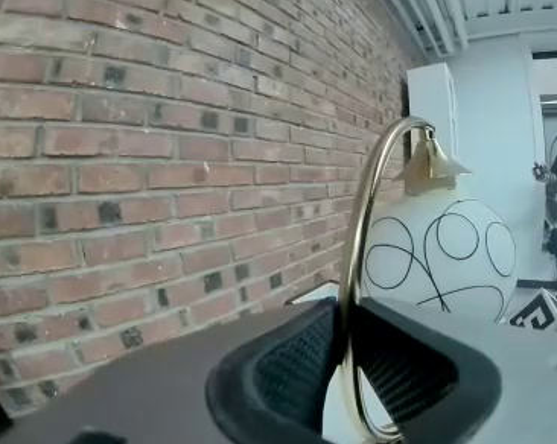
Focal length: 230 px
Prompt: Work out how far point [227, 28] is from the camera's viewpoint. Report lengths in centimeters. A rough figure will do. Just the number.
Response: 45

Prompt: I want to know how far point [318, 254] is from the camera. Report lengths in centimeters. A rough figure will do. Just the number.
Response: 77

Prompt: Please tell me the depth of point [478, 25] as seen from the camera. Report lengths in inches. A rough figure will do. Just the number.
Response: 47

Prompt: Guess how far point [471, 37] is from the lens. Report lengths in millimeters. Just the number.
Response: 1296

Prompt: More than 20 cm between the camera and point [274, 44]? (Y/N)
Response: Y

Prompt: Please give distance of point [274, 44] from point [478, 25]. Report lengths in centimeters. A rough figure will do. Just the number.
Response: 251

